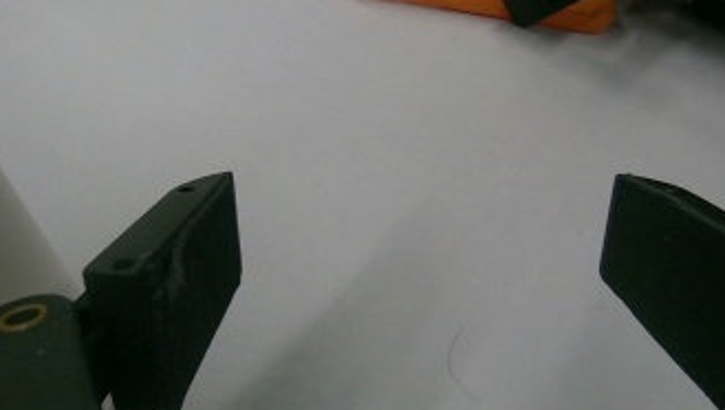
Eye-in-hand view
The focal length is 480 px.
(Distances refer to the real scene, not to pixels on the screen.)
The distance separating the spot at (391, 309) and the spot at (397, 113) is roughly 9 cm.
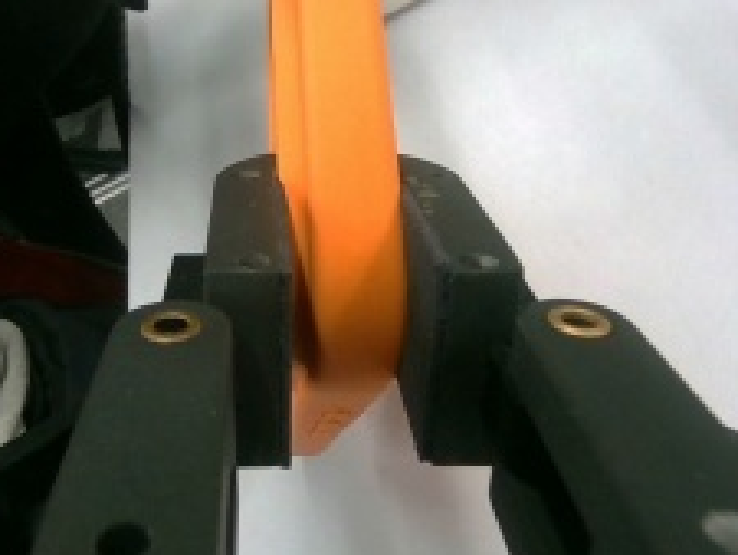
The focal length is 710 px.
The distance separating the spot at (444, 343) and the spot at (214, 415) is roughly 3 cm.
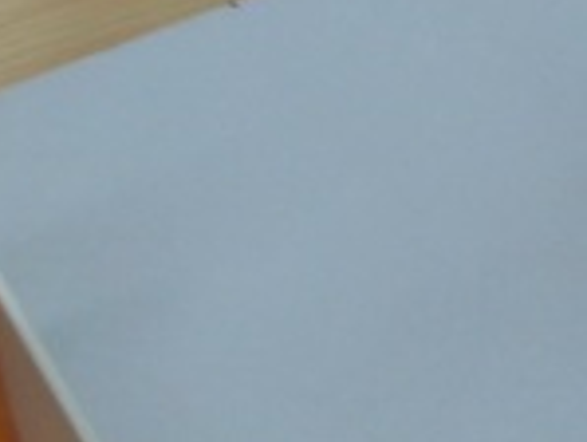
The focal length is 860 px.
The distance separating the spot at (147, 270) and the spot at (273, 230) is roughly 5 cm.
